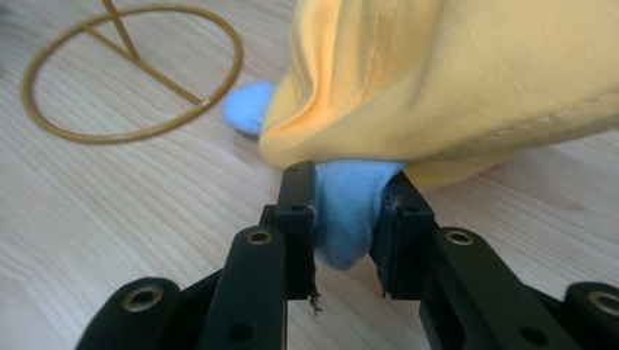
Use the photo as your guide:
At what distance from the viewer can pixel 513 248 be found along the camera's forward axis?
0.167 m

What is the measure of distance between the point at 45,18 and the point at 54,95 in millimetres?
109

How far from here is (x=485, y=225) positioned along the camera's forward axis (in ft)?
0.570

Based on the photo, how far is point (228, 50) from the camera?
0.256 m

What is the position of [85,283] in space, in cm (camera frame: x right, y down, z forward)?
(-11.1, 5.4, 15.6)

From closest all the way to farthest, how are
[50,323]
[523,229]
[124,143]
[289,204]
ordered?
[289,204] < [50,323] < [523,229] < [124,143]

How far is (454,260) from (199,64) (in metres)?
0.239

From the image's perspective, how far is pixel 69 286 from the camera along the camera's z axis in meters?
0.155

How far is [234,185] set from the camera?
0.612ft

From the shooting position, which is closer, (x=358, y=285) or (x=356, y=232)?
(x=356, y=232)

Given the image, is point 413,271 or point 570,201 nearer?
point 413,271

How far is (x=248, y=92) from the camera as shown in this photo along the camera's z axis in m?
0.187

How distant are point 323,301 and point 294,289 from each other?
0.078m

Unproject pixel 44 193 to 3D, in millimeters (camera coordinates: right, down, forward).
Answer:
(-155, 11, 184)

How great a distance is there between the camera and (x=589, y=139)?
207mm

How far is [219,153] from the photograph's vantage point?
7.85 inches

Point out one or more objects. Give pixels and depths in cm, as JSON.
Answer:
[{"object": "yellow cloth", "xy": [467, 80], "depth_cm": 7.1}]

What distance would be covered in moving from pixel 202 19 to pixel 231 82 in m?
0.090
